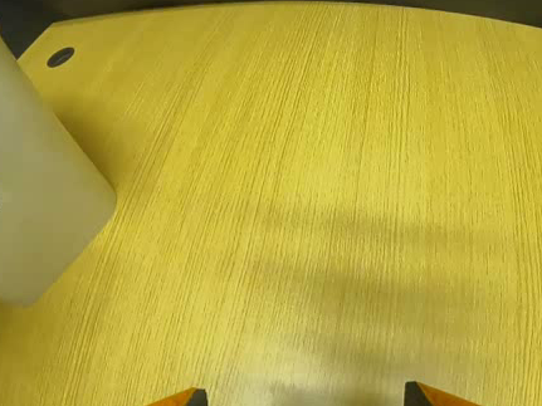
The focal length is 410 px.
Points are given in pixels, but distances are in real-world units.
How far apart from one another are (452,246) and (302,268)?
0.442ft

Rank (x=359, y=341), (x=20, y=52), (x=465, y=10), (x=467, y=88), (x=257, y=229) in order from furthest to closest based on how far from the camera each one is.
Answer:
(x=20, y=52)
(x=465, y=10)
(x=467, y=88)
(x=257, y=229)
(x=359, y=341)

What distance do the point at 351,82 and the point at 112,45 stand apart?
1.275ft

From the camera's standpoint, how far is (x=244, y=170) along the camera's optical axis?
1.328 feet

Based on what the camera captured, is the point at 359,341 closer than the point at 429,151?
Yes

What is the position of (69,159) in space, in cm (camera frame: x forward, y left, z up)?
(32.6, 18.0, 4.5)

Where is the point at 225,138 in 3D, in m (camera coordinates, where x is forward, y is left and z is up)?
(0.431, 0.050, 0.079)

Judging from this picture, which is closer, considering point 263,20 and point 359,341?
point 359,341

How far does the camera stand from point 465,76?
44.0cm

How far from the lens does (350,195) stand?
0.372 meters

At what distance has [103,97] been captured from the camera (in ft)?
1.656

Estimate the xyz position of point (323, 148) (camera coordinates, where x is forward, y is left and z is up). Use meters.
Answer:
(0.405, -0.053, 0.063)

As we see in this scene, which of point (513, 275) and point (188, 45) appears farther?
point (188, 45)

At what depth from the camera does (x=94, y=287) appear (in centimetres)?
36.1

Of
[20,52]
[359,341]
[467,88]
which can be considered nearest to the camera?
[359,341]

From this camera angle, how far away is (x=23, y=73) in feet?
0.821

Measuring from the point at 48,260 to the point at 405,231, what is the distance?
341 millimetres

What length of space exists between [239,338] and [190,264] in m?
0.090

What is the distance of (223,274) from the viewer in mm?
349

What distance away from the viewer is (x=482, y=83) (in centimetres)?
43.0

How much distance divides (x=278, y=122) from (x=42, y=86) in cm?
41.4

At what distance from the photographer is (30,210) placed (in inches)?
11.99

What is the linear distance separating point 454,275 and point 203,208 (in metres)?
0.244
